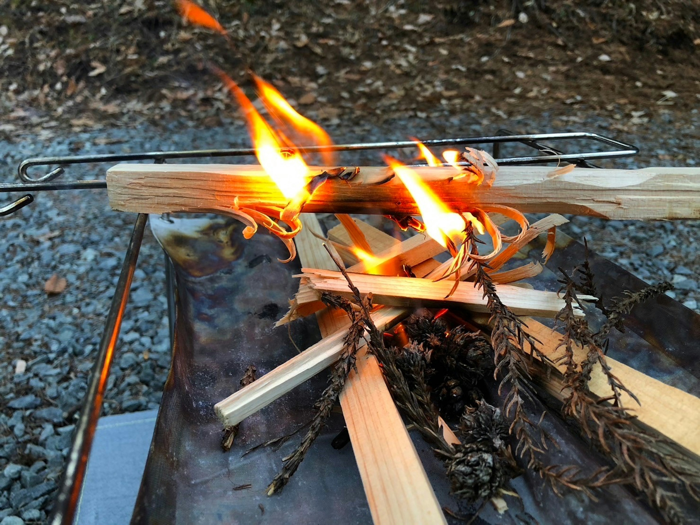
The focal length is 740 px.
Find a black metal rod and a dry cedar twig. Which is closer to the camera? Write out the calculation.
Black metal rod: pixel (307, 148), depth ≈ 47.0 cm
Dry cedar twig: pixel (523, 393), depth ≈ 34.7 cm
Comparison: 34.7 < 47.0
Answer: dry cedar twig
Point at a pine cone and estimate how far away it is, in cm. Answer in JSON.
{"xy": [475, 472], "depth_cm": 30.6}
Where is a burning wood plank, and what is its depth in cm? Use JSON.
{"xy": [418, 293], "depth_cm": 38.5}
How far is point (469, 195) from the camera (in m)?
0.365
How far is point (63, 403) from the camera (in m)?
0.583
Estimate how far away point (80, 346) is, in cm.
63.6
